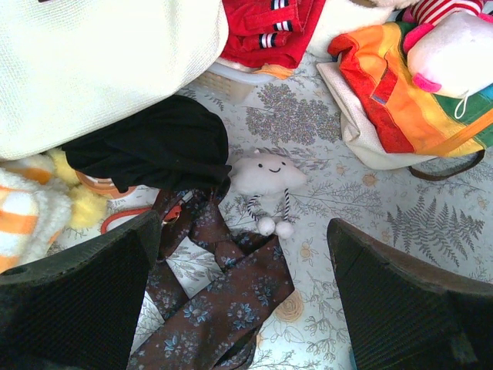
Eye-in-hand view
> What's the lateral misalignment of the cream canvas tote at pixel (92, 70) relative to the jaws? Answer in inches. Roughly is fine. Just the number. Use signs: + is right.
-6
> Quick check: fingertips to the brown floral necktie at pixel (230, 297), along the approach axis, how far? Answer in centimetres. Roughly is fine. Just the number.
2
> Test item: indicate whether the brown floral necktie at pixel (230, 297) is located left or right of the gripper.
left
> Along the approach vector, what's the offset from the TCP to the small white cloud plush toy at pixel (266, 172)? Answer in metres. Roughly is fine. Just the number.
0.15
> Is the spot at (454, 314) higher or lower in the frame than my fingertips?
lower
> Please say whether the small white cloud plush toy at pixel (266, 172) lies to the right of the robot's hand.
yes
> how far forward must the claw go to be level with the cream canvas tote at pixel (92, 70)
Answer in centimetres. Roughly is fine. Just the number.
17
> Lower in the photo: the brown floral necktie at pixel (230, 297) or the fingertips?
the brown floral necktie at pixel (230, 297)
